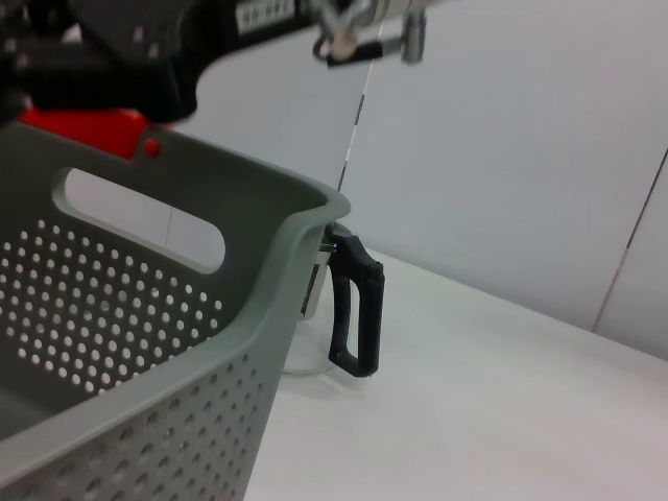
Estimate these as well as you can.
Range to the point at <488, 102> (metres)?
0.816
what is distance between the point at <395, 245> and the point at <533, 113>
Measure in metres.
0.250
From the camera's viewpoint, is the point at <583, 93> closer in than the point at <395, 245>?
yes
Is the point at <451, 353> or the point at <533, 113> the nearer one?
point at <451, 353>
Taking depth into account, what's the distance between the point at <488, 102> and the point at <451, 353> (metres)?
0.358
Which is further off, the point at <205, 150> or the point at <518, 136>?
point at <518, 136>
